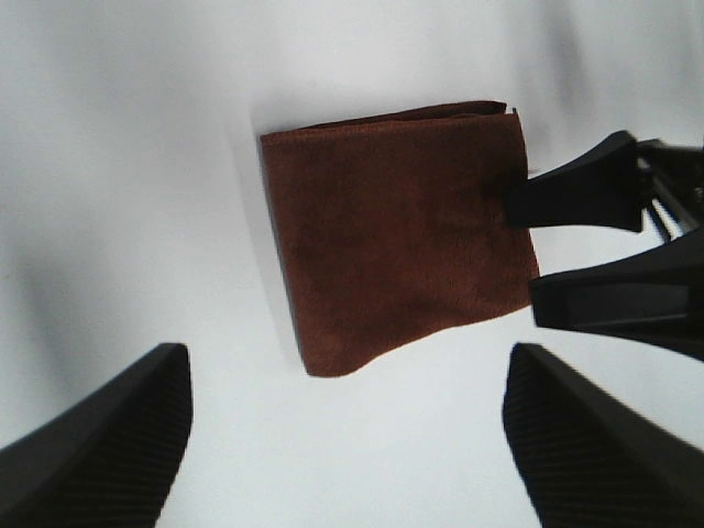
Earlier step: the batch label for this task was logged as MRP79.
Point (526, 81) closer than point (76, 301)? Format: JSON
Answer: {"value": false}
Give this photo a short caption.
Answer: Gripper beside a folded brown cloth
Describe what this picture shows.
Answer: A folded dark reddish-brown cloth lies on a pale surface, with black gripper fingers reaching in from the right.
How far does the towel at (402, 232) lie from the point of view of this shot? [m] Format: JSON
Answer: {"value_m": 0.302}
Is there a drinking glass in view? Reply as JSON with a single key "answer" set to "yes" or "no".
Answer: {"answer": "no"}
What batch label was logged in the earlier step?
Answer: The batch label logged was MRP79.
